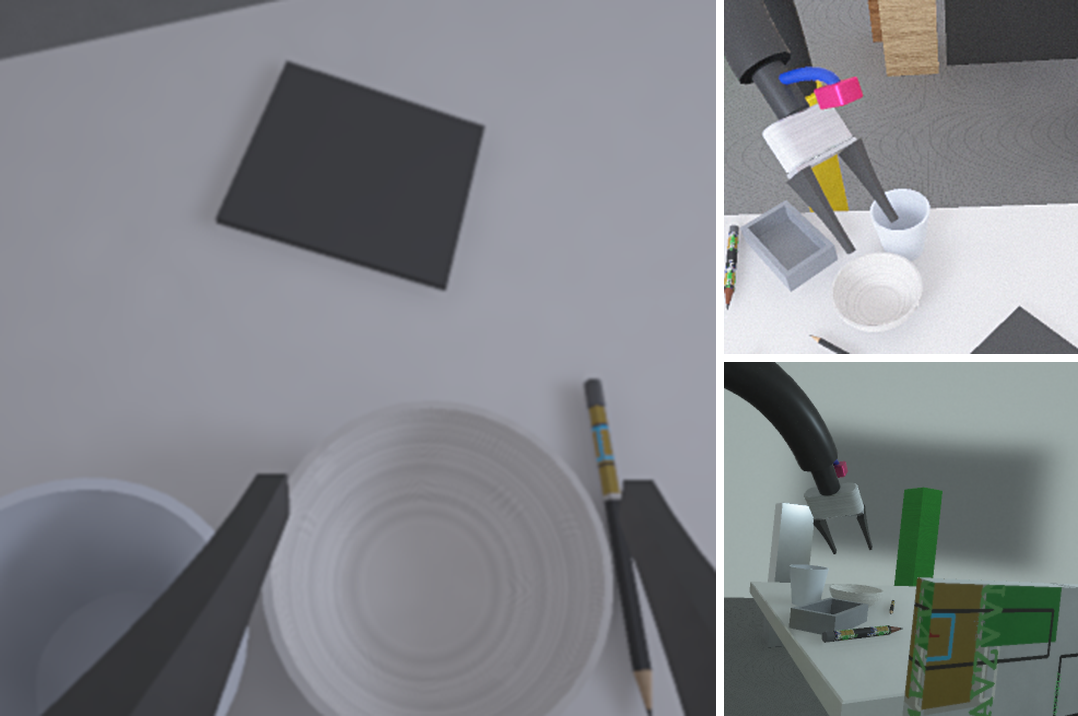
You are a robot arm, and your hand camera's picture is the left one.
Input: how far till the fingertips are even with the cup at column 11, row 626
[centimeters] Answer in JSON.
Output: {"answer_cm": 3.0}
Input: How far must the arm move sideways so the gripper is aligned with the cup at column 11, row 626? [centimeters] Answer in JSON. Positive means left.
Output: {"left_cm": 12.8}
